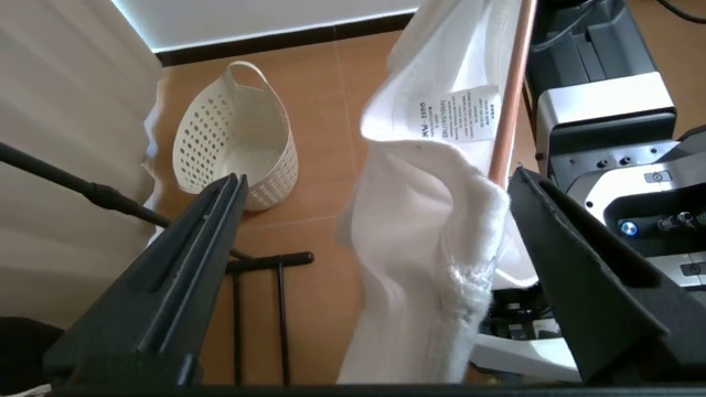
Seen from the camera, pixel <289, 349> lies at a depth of 115.9 centimetres.
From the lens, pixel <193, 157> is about 116.6 centimetres away.
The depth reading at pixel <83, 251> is 97.1 centimetres.
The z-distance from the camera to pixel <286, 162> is 113.1 centimetres.
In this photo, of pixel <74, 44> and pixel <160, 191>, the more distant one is pixel <160, 191>.
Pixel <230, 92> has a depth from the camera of 115.0 centimetres.
